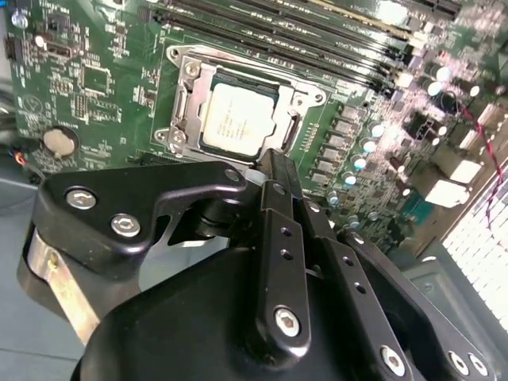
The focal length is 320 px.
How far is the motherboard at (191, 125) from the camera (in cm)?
21.1
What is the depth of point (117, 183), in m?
0.08
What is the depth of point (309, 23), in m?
0.18
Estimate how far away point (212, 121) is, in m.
0.20
